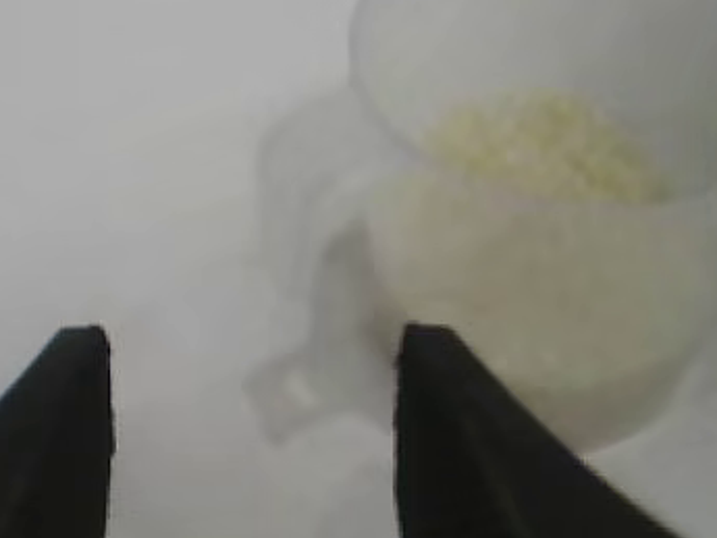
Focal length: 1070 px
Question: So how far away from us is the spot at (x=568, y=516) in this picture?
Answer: approximately 8.7 centimetres

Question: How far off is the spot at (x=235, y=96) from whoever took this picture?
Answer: approximately 27.0 centimetres

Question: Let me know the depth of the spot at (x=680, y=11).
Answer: approximately 28.8 centimetres

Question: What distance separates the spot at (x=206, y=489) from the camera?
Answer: approximately 20.1 centimetres

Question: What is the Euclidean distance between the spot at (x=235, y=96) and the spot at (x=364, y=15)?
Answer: approximately 4.5 centimetres

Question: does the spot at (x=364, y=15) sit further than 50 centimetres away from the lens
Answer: no

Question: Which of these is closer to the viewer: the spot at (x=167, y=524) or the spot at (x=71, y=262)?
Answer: the spot at (x=167, y=524)

